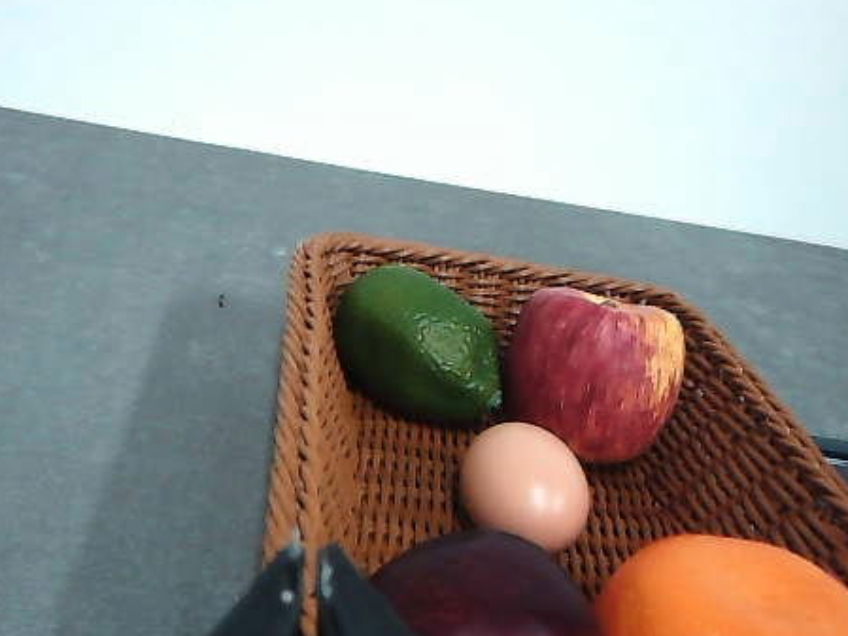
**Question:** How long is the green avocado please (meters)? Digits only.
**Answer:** 0.084

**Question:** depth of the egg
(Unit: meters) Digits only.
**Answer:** 0.294

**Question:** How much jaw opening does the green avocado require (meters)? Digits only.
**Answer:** 0.059

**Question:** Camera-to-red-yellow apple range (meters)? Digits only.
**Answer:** 0.337

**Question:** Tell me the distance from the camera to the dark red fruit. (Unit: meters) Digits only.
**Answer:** 0.204

